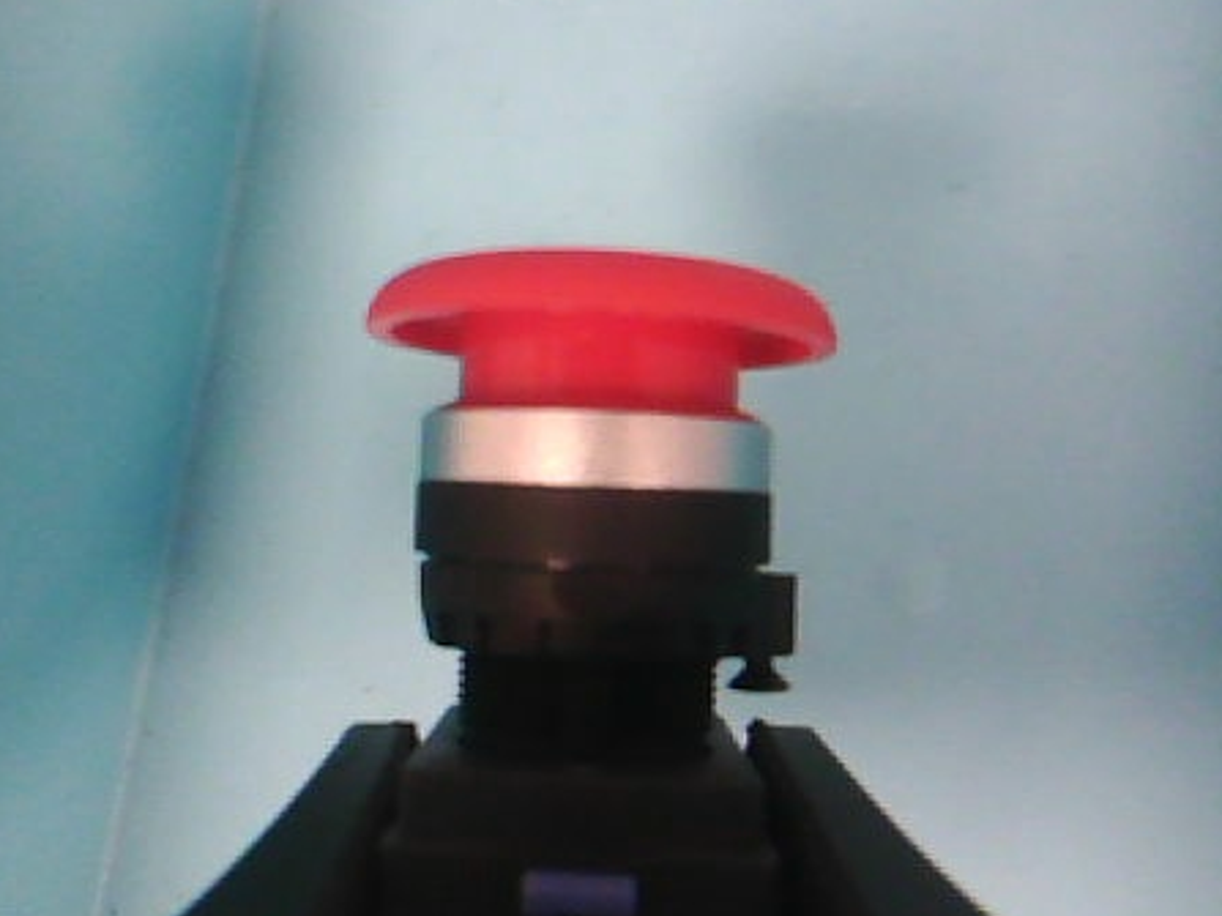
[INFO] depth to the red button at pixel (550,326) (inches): 4.4
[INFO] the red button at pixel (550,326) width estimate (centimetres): 1.3
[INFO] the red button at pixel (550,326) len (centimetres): 4.1
